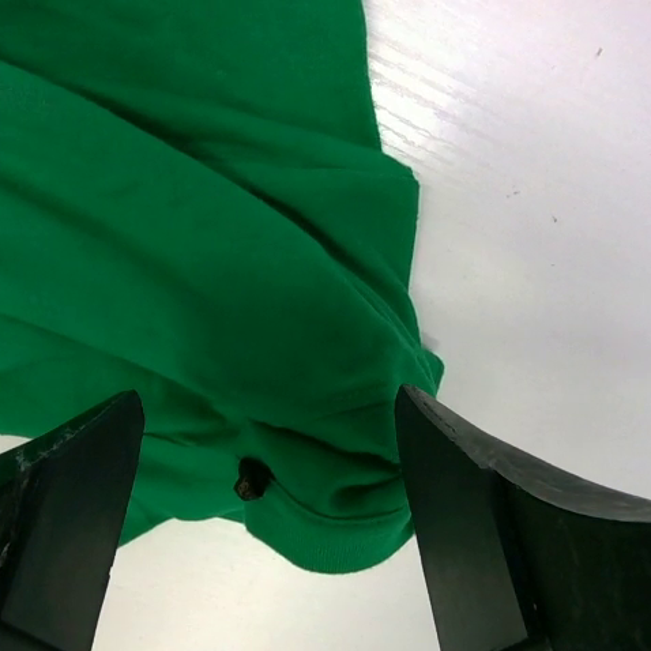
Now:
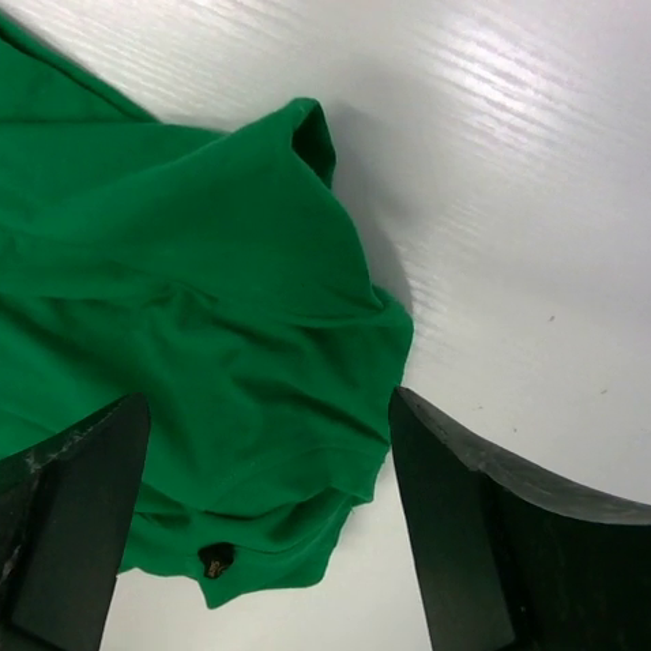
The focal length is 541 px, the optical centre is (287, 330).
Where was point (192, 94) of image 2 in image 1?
out of view
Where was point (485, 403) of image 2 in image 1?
[527, 182]
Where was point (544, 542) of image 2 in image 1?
on the gripper
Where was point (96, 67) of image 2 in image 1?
out of view
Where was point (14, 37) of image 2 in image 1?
out of view
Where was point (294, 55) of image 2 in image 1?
out of view
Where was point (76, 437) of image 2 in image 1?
on the gripper
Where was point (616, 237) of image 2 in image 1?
out of view
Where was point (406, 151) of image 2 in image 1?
out of view
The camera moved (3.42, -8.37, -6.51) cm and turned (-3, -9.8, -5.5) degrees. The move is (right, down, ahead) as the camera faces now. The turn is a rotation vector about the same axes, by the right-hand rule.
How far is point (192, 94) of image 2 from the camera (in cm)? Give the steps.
In image 1: out of view, so can't triangulate
Depth by eye ≈ 19.5 cm
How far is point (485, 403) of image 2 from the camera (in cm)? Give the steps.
In image 1: (527, 182)
Lens distortion: small
Corrected for the turn = (527, 182) rotated by (3, 9.8, 5.5) degrees = (670, 166)
Disparity in y = 166 − 403 = -237 px
Pixels from centre = 166 − 330 = -164 px
Depth = (focal length × move down − pixels from centre × move ahead) / disparity = (541 × (-8.37) − (-164) × (-6.51)) / (-237) = (-4528.17 − 1067.64) / (-237) = -5595.81 / (-237) = 23.6 cm
